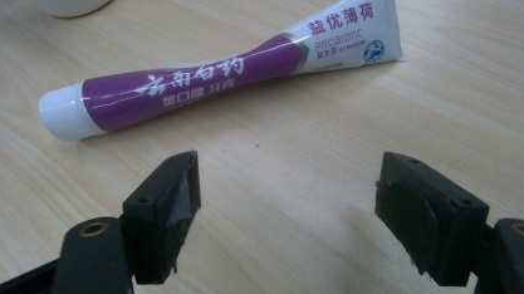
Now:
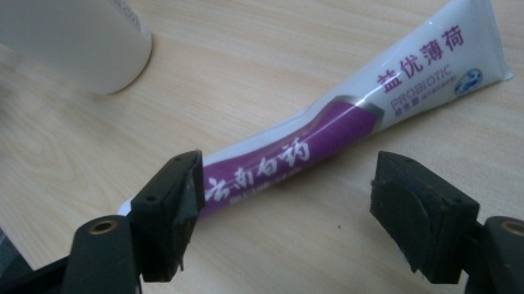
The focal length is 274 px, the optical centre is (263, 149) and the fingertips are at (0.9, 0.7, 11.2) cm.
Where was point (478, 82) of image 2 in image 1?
[380, 53]
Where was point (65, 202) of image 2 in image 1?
out of view
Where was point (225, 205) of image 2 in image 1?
[157, 104]
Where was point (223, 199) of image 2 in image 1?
[157, 95]
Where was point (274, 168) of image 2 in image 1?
[210, 74]
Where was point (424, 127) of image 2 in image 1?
[338, 82]
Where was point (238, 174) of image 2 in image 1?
[176, 73]
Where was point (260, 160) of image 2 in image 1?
[199, 68]
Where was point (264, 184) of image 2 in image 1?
[198, 88]
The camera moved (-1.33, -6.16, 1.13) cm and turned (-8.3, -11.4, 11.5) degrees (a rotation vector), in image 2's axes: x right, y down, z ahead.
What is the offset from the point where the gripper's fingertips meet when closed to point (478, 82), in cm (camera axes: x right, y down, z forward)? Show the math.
Same point in image 1: (380, 53)
Lens distortion: small
Corrected for the turn = (380, 53) rotated by (8.3, 11.4, -11.5) degrees = (432, -41)
Shift in y = -41 - 82 = -123 px
Pixels from centre = -41 - 149 = -190 px
Depth = (focal length * move down - pixels from centre * move ahead) / shift = (274 * (-6.16) - (-190) * 1.13) / (-123) = (-1687.84 - (-214.7)) / (-123) = -1473.14 / (-123) = 12.0 cm
Right of the camera = (x - centre x) * depth / focal length = (478 - 263) * 12.0 / 274 = 9.4 cm
Down from the camera = (y - centre y) * depth / focal length = (82 - 149) * 12.0 / 274 = -2.9 cm
From the fingertips = (right, down, depth) - fingertips = (9.4, -2.9, 12.0) - (0.9, 0.7, 11.2) = (8.5, -3.6, 0.8) cm
Would closing now pinch that exact spot? no
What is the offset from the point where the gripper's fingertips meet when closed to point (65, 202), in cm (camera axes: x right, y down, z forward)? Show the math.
Same point in image 1: out of view, so can't triangulate
Depth ≈ 20.1 cm
Right of the camera = (x - centre x) * depth / focal length = (65 - 263) * 20.1 / 274 = -14.5 cm
Down from the camera = (y - centre y) * depth / focal length = (202 - 149) * 20.1 / 274 = 3.9 cm
From the fingertips = (right, down, depth) - fingertips = (-14.5, 3.9, 20.1) - (0.9, 0.7, 11.2) = (-15.4, 3.2, 8.9) cm
Would closing now pinch that exact spot? no
